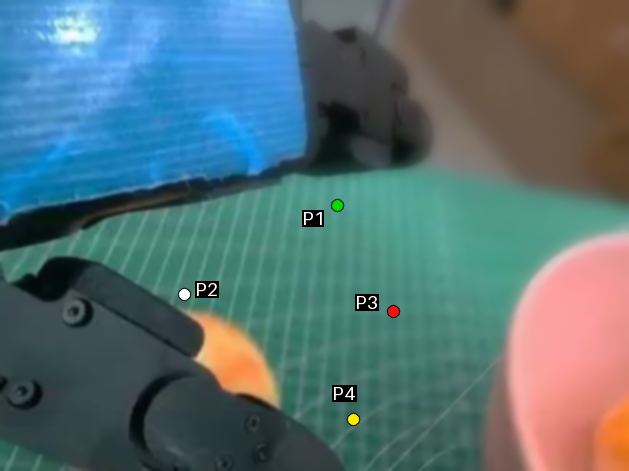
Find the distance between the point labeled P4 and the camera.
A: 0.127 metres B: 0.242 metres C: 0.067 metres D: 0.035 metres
B
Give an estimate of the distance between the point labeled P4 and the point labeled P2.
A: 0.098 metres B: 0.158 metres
A
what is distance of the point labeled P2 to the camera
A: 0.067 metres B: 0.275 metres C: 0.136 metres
B
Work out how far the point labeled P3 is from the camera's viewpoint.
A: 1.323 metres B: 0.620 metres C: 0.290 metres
C
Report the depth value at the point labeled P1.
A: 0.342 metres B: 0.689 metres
A
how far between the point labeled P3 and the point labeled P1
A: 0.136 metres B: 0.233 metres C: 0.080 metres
C
